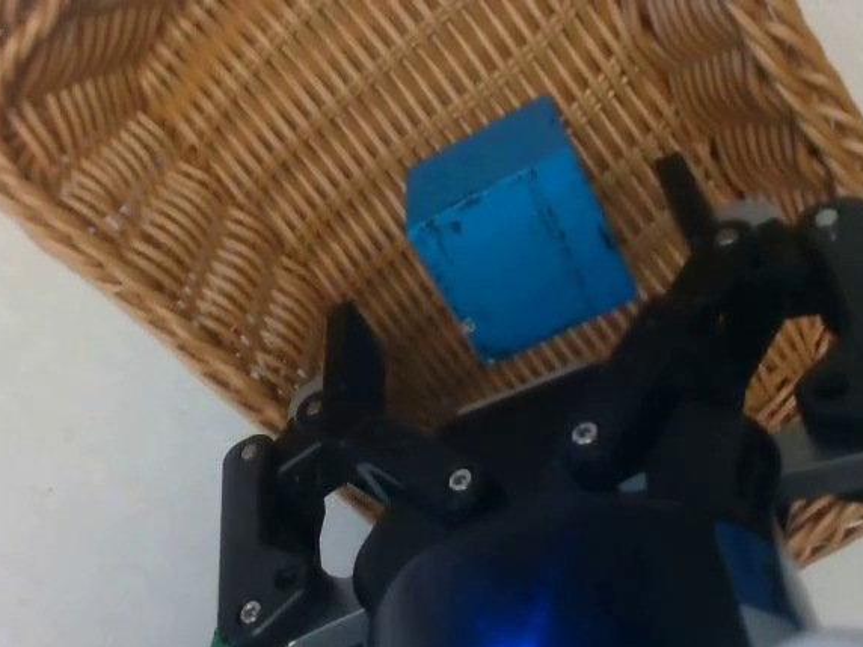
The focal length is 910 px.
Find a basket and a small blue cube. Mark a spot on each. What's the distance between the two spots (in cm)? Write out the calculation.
Basket: pixel (205, 154), depth ≈ 29.4 cm
Small blue cube: pixel (507, 225), depth ≈ 24.7 cm
Offset in the image plane ≈ 9.6 cm
Depth offset = 29.4 − 24.7 = 4.7 cm
Straight-line distance = √(offset in the image plane² + depth offset²) = √(9.6² + 4.7²) = 10.7 cm
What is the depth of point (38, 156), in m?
0.25
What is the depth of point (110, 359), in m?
0.35
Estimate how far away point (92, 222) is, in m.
0.26
